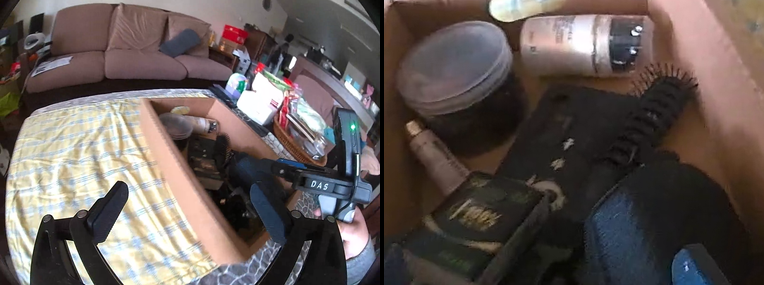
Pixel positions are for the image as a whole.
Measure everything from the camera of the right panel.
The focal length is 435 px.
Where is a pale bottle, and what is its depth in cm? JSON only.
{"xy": [584, 45], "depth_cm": 30.3}
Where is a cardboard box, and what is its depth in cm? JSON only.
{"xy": [733, 84], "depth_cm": 20.9}
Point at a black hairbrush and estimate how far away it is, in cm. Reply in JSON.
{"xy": [648, 112], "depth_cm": 27.4}
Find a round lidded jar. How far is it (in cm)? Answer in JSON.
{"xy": [457, 77], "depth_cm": 28.9}
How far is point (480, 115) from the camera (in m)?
0.289
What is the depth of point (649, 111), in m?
0.274
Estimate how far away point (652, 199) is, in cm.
17.8
